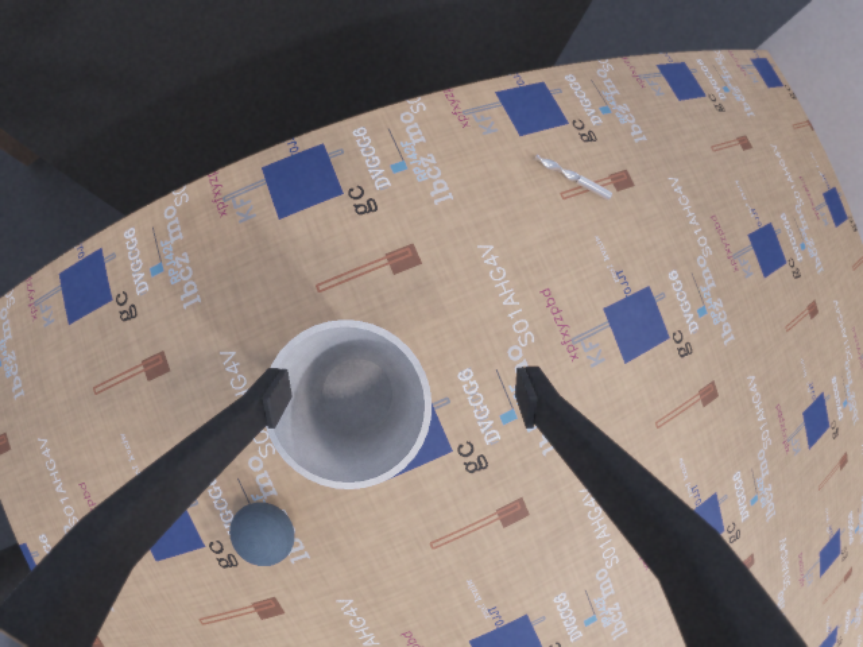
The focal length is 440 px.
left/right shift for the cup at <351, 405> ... left by 4.2 centimetres
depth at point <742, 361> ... 32.1 centimetres
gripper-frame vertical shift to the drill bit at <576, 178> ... up by 5.8 centimetres
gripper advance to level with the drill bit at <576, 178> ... 21.5 centimetres
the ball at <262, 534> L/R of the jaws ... left
